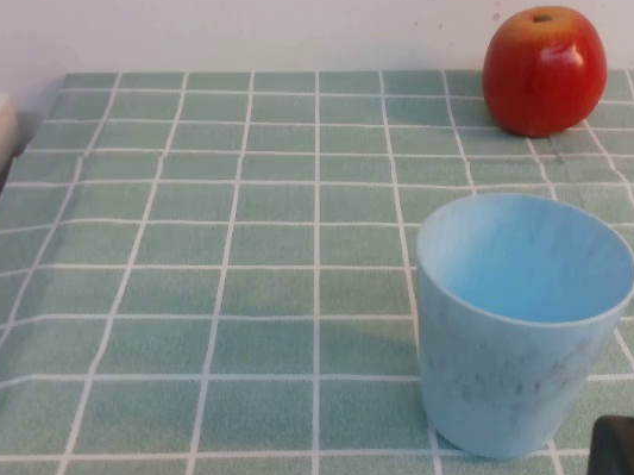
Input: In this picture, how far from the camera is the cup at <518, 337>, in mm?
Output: About 241mm from the camera.
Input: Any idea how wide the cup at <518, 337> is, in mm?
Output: Best guess: 71mm.
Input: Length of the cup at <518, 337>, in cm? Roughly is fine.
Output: Looks like 11cm.
